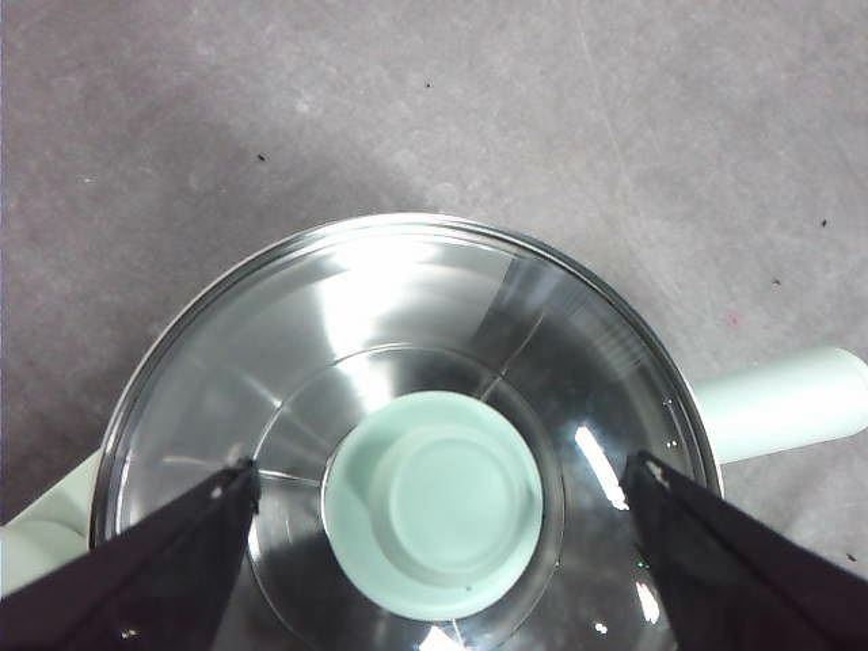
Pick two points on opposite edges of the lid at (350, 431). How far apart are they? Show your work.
Physical size ≈ 15.6 cm
Endpoints: (109, 428), (703, 436)
Apparent size = √((703 - 109)² + (436 - 428)²) = 594 px
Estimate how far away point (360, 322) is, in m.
0.184
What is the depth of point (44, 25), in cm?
33.6
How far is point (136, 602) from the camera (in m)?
0.082
